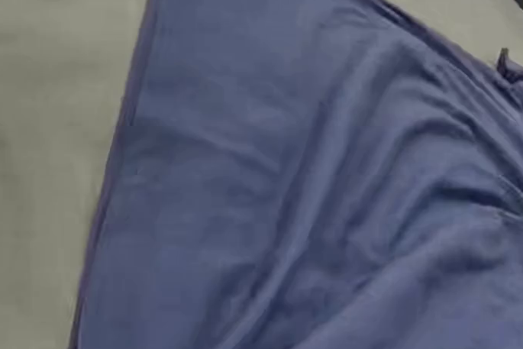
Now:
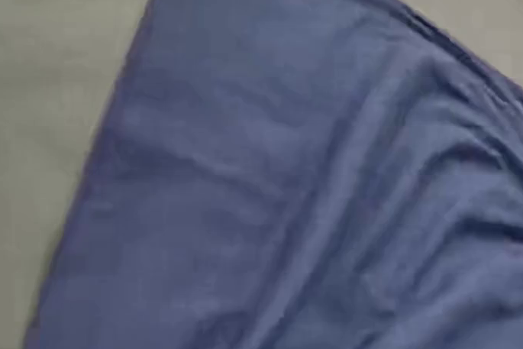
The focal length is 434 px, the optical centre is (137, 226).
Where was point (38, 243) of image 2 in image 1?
[77, 214]
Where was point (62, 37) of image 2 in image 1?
[74, 33]
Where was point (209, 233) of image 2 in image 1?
[221, 201]
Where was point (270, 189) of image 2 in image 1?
[269, 162]
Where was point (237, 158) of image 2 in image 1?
[239, 136]
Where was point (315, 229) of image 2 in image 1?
[310, 195]
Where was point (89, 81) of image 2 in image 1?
[104, 72]
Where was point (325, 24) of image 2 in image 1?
[305, 15]
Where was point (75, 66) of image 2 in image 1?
[90, 59]
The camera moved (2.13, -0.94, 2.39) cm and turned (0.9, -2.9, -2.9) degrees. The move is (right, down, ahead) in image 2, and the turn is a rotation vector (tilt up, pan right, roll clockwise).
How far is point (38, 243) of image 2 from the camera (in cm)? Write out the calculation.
Match in image 1: (77, 214)
Lens distortion: small
Corrected for the turn = (77, 214) rotated by (-0.9, 2.9, 2.9) degrees = (100, 218)
Disparity in x = 100 − 38 = 62 px
Pixels from centre = 100 − 137 = -37 px
Depth = (focal length × move right − pixels from centre × move ahead) / disparity = (434 × 2.13 − (-37) × 2.39) / 62 = (924.42 − (-88.43)) / 62 = 1012.85 / 62 = 16.3 cm
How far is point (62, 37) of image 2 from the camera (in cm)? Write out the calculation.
Match in image 1: (74, 33)
Lens distortion: too large to triangulate
Depth by eye ≈ 21.8 cm
